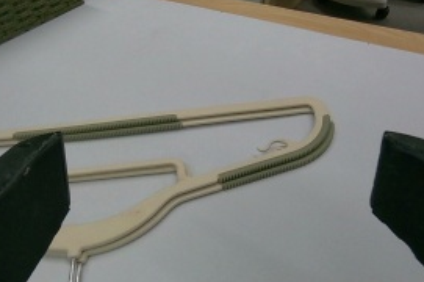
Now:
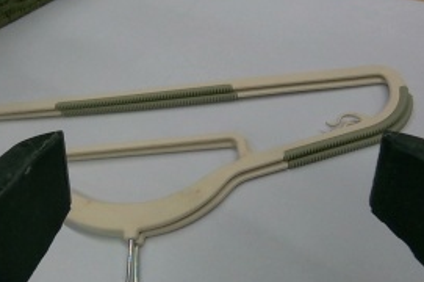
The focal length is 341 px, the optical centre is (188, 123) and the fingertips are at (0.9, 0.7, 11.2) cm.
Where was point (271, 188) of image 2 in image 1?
[207, 208]
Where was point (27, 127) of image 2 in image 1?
out of view
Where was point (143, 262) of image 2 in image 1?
[84, 279]
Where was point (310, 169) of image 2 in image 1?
[243, 190]
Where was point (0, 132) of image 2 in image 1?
out of view
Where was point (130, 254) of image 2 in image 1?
[72, 272]
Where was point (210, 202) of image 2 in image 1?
[149, 222]
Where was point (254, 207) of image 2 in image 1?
[188, 225]
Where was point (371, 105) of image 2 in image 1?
[298, 132]
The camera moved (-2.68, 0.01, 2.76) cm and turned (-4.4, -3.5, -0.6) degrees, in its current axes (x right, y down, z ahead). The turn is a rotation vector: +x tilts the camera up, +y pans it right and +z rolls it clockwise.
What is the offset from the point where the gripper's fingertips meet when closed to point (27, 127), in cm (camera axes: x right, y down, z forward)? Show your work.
In image 1: out of view, so can't triangulate
Depth ≈ 28.3 cm
Right of the camera ≈ -13.5 cm
Down from the camera ≈ 0.4 cm
From the fingertips = (right, down, depth) − fingertips = (-13.5, 0.4, 28.3) − (0.9, 0.7, 11.2) = (-14.4, -0.3, 17.1) cm
Would the fingertips close on that exact spot? no
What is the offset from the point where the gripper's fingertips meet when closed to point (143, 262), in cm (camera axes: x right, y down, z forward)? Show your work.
In image 1: (84, 279)
Lens distortion: small
Without the rotation = (84, 279) rotated by (4.4, 3.5, 0.6) degrees = (108, 245)
Parallax in x = 108 − 143 = -35 px
Pixels from centre = 108 − 188 = -80 px
Depth = (focal length × move right − pixels from centre × move ahead) / parallax = (341 × (-2.68) − (-80) × 2.76) / (-35) = (-913.88 − (-220.8)) / (-35) = -693.08 / (-35) = 19.8 cm
Right of the camera = (x − centre x) × depth / focal length = (143 − 188) × 19.8 / 341 = -2.6 cm
Down from the camera = (y − centre y) × depth / focal length = (262 − 123) × 19.8 / 341 = 8.1 cm
From the fingertips = (right, down, depth) − fingertips = (-2.6, 8.1, 19.8) − (0.9, 0.7, 11.2) = (-3.5, 7.4, 8.6) cm
Would the fingertips close on that exact spot? no
